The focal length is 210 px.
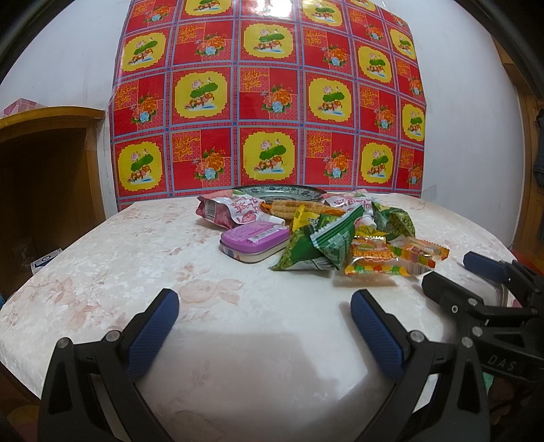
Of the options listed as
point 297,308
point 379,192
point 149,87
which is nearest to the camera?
point 297,308

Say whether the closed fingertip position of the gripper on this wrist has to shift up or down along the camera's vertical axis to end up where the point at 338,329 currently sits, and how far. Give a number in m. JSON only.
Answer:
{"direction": "down", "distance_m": 0.018}

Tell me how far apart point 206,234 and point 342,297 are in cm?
15.6

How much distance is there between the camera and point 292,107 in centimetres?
40.1

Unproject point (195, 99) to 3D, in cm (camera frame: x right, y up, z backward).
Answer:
(-14.4, 28.3, -36.1)

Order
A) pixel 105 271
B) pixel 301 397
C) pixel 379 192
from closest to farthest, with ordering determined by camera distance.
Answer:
pixel 301 397, pixel 105 271, pixel 379 192

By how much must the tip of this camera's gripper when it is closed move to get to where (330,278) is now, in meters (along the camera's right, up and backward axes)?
(0.050, 0.000, -0.015)

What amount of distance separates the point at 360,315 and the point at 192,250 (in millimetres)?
152

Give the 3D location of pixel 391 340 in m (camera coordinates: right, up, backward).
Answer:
(0.052, -0.044, -0.064)

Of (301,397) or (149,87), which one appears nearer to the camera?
(301,397)

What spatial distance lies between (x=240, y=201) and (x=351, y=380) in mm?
212

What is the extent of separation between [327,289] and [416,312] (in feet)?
0.22

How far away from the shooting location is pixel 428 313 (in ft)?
0.32

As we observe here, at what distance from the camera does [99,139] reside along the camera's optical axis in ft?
1.13

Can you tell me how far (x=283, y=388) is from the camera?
0.224 feet

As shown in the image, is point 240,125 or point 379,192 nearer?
point 240,125

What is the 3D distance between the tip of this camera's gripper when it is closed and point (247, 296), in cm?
1.2

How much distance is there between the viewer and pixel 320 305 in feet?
0.39

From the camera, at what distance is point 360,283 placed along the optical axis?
0.14 metres

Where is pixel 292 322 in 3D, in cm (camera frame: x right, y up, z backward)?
(1.6, -5.0, -10.6)

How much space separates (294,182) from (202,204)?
28.3cm

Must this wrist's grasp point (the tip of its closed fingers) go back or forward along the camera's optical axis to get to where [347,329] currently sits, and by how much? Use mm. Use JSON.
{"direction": "back", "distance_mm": 33}

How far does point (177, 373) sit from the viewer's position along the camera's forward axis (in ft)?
0.24

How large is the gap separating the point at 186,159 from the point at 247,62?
0.863 feet

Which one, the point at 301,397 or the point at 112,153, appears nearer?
the point at 301,397

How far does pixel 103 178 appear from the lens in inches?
15.10

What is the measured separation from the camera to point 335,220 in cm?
13.5
